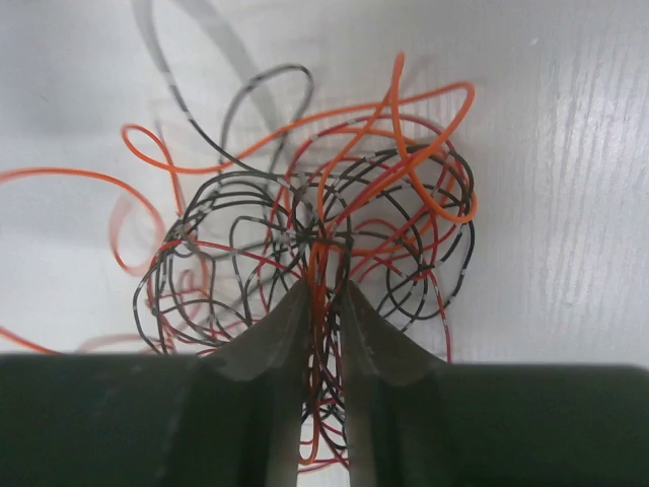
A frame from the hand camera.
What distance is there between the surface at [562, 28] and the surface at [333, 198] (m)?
0.096
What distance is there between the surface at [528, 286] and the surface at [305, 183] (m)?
0.099
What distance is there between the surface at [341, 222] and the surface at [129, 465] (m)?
0.140
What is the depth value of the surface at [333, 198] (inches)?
6.7
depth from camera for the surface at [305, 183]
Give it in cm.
17.7
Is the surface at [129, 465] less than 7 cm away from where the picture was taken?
yes
